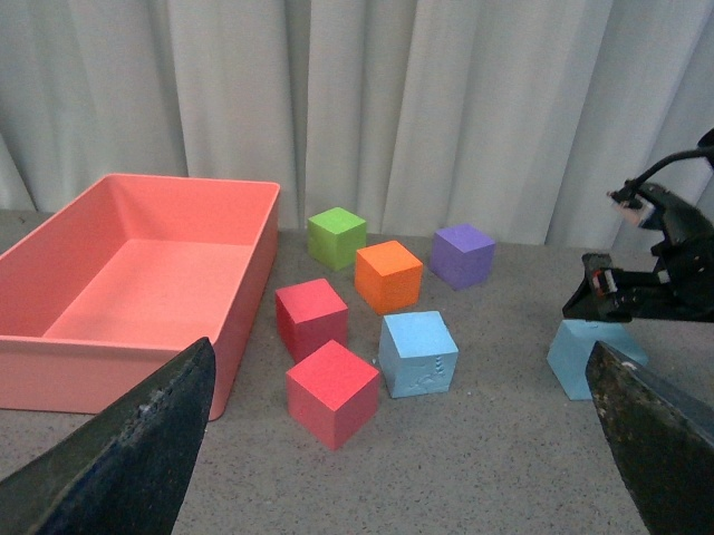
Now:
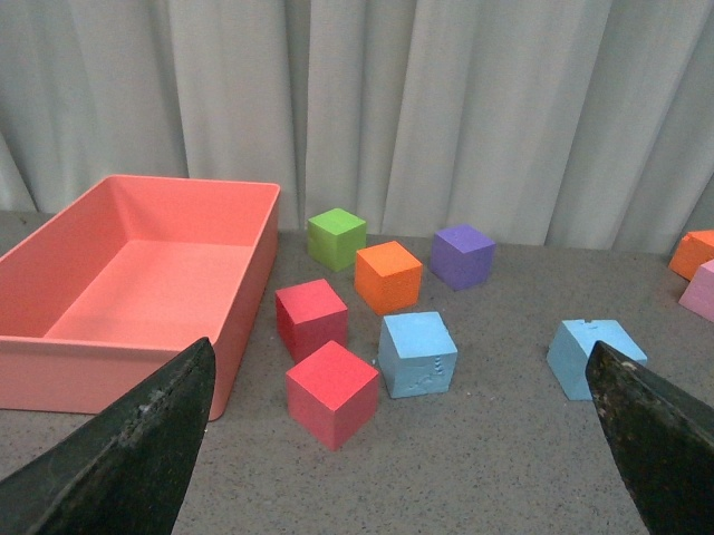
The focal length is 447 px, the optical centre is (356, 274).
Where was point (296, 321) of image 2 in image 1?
[296, 321]
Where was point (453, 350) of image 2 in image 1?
[454, 350]
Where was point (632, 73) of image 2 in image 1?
[632, 72]
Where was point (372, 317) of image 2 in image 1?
[372, 316]
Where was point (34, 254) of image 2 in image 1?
[32, 253]
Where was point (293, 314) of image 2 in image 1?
[294, 314]
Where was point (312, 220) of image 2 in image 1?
[312, 219]
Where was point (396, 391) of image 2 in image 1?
[397, 391]
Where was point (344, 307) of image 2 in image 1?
[344, 306]
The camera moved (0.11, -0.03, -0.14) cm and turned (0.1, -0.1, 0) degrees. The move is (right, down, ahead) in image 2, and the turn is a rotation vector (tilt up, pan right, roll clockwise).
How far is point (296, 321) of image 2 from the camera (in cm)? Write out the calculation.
In image 1: (296, 321)
Lens distortion: small
Without the rotation = (296, 321) rotated by (-0.1, 0.1, 0) degrees = (297, 322)
Parallax in x = 297 - 296 = 1 px, too small to triangulate
Estimated depth: about 44.4 cm
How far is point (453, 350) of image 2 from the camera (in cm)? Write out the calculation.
In image 1: (454, 350)
Lens distortion: small
Without the rotation = (454, 350) rotated by (-0.1, 0.1, 0) degrees = (455, 351)
Parallax in x = 455 - 453 = 2 px, too small to triangulate
Estimated depth: about 42.4 cm
